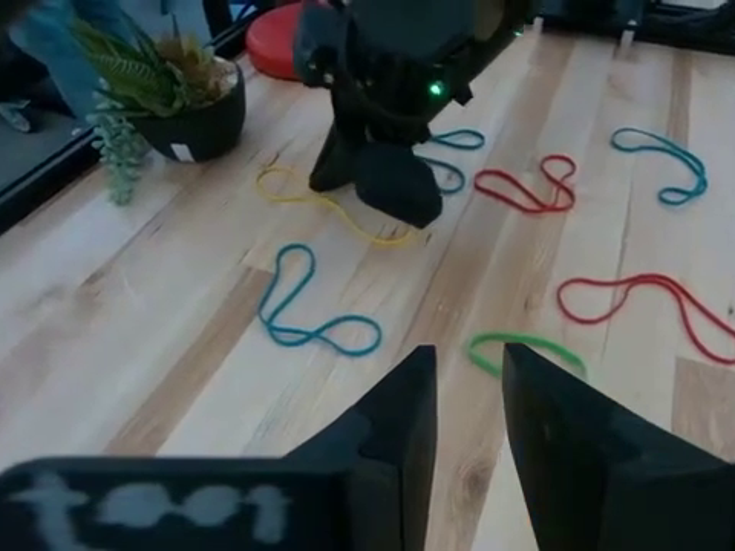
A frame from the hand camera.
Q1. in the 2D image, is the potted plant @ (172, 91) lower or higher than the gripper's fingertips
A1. higher

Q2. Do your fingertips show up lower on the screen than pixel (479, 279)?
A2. yes

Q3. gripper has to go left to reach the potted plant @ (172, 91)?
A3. yes

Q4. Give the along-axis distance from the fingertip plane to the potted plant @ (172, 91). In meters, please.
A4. 0.306

